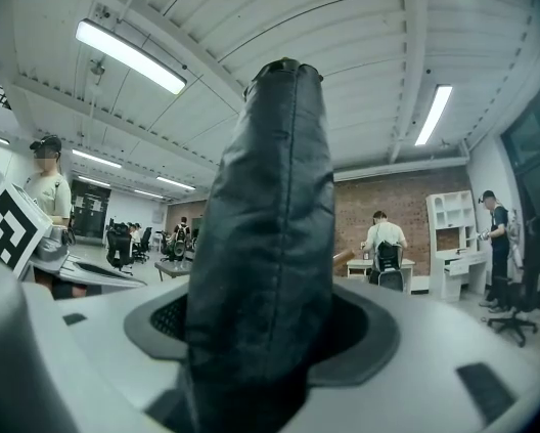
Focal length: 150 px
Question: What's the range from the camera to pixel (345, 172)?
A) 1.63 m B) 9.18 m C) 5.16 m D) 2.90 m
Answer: D

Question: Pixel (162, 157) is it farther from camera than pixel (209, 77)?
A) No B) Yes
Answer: B

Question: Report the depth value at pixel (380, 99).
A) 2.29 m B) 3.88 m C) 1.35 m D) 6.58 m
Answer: C

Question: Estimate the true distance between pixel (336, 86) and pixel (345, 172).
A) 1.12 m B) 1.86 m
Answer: B

